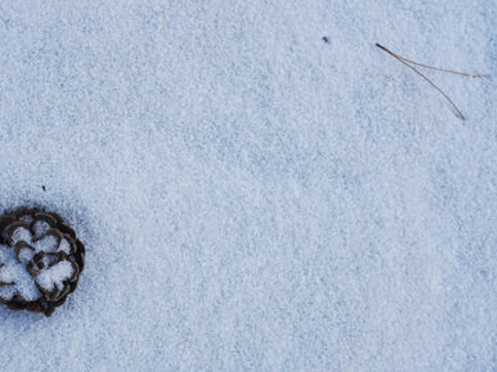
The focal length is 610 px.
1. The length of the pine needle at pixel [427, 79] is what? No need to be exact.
about 5 cm
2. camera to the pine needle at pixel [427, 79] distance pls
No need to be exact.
about 27 cm
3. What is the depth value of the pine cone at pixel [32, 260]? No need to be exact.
about 24 cm
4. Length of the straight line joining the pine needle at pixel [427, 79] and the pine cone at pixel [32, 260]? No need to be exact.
about 19 cm
